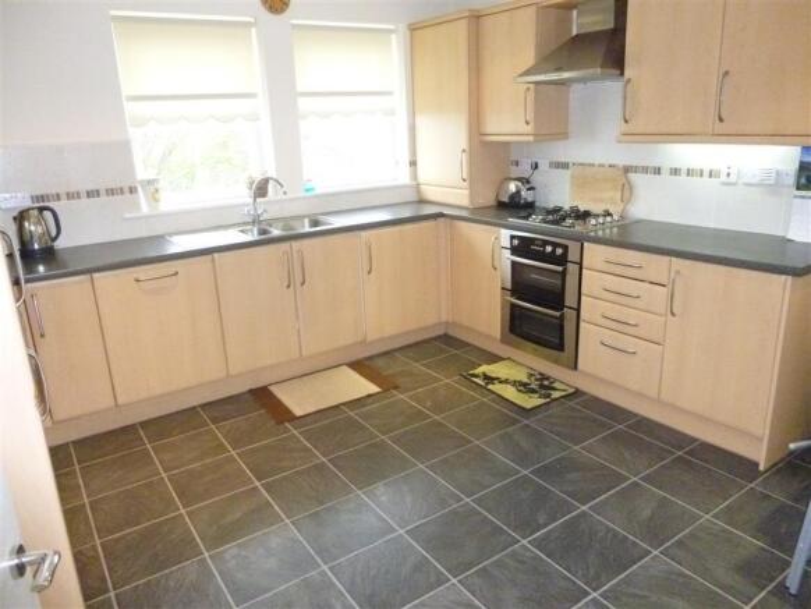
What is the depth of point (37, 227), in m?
2.996
